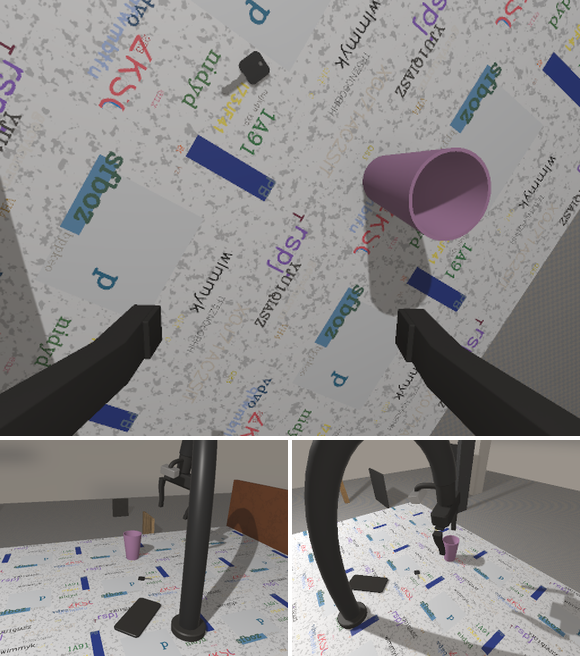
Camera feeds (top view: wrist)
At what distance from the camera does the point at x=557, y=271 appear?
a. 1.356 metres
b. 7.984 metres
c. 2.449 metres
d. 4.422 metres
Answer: a
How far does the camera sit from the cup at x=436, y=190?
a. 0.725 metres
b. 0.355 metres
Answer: b
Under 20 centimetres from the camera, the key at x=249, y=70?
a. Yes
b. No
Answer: b
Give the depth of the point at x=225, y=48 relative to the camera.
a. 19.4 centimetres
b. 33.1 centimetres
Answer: b
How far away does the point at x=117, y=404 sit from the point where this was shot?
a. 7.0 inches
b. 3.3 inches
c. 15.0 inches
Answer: c
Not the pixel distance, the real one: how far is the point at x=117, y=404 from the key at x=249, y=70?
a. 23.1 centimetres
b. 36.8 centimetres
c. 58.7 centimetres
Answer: b
